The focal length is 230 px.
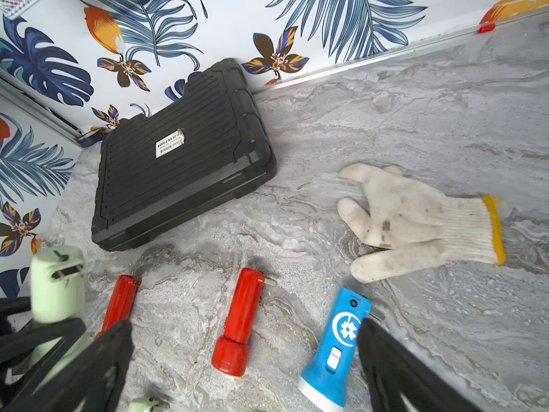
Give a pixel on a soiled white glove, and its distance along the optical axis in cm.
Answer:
[416, 221], 30.9 cm

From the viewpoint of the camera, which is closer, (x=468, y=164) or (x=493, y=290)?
(x=493, y=290)

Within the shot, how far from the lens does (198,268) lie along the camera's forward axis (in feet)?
1.286

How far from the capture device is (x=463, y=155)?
34.9 centimetres

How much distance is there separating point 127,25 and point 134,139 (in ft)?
0.702

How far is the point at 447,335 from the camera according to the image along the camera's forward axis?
27.9cm

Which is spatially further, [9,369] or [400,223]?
[400,223]

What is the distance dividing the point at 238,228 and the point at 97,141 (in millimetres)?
615

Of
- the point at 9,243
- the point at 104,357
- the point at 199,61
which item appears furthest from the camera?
the point at 9,243

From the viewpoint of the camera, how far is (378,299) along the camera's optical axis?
0.308 m

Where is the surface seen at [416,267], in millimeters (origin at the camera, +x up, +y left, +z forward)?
(-69, -168, 302)

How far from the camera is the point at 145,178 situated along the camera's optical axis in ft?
1.348

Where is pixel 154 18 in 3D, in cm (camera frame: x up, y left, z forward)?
(34.7, 24.0, 42.5)

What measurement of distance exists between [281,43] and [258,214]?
334mm

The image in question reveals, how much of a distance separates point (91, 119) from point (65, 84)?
124 millimetres

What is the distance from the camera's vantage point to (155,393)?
0.331m

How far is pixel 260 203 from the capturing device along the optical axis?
1.345 feet

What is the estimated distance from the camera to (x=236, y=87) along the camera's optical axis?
430 mm
